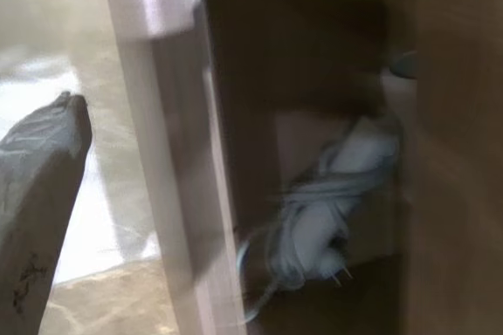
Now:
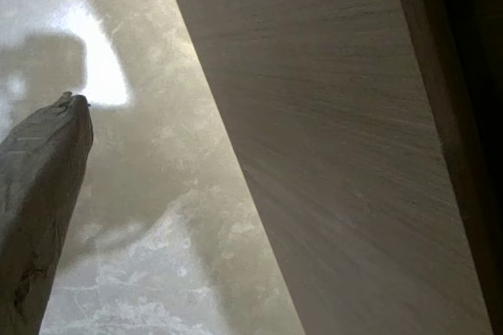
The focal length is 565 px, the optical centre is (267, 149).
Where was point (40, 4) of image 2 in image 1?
out of view
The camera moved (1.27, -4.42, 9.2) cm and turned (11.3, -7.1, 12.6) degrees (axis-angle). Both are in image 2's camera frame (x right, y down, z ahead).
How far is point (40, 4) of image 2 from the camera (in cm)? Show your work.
In image 1: out of view, so can't triangulate
Depth by eye ≈ 52.6 cm
